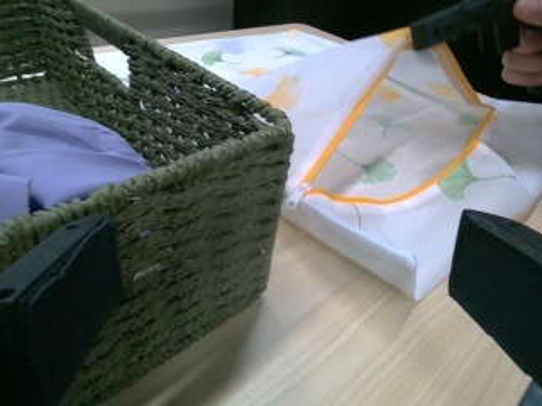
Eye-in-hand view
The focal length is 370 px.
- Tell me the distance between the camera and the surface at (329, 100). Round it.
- roughly 32 centimetres
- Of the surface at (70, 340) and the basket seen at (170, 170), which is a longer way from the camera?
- the basket seen at (170, 170)
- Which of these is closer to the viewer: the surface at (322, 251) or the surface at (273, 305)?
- the surface at (273, 305)
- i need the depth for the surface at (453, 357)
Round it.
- roughly 22 centimetres
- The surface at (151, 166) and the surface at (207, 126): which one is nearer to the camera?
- the surface at (207, 126)
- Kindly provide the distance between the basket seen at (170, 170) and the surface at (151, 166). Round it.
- roughly 16 centimetres
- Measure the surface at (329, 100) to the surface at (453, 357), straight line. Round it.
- roughly 21 centimetres
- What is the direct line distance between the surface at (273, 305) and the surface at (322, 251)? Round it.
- roughly 6 centimetres
